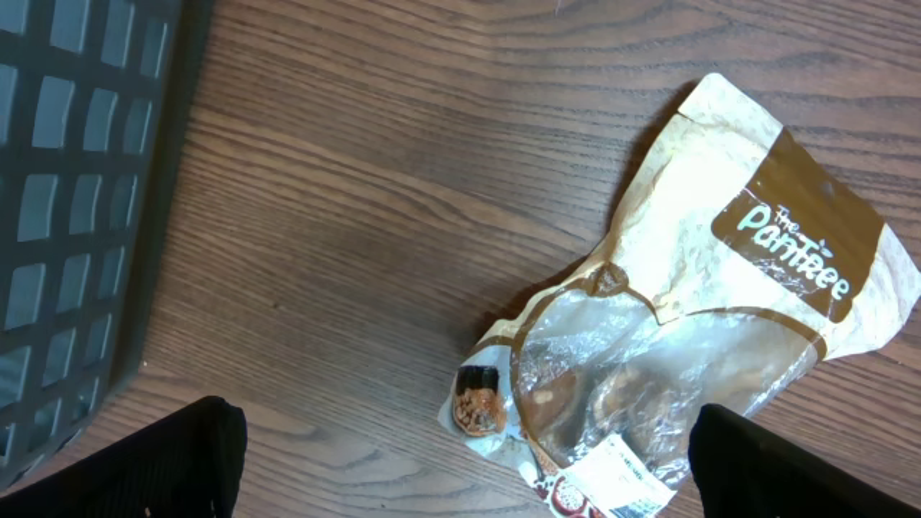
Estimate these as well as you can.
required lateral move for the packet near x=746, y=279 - right
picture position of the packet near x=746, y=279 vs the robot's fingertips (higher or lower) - higher
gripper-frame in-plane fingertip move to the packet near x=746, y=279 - 13cm right; 3cm down
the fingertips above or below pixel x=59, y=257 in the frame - below
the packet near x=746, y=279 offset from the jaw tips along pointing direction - 12cm
